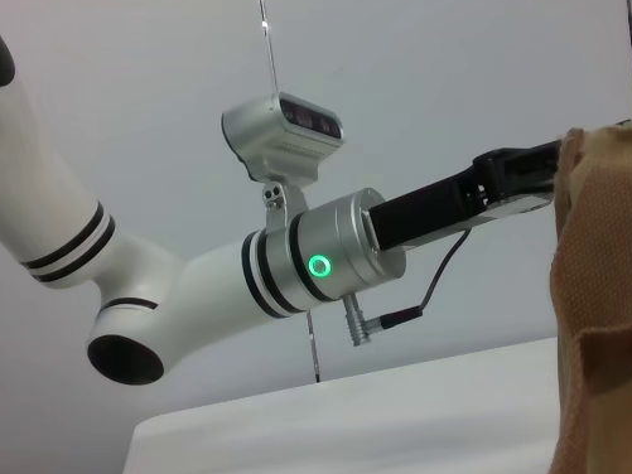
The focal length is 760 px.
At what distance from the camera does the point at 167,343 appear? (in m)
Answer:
0.563 metres
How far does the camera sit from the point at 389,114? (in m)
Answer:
0.819 metres
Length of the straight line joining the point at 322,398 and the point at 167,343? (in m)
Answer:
0.292 metres
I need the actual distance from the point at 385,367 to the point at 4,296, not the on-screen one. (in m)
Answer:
0.413 metres
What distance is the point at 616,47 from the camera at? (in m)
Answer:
0.829 metres
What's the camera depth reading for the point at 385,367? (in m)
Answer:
0.869 metres
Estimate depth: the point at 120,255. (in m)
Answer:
0.567 metres
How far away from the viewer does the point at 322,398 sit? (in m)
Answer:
0.815 metres
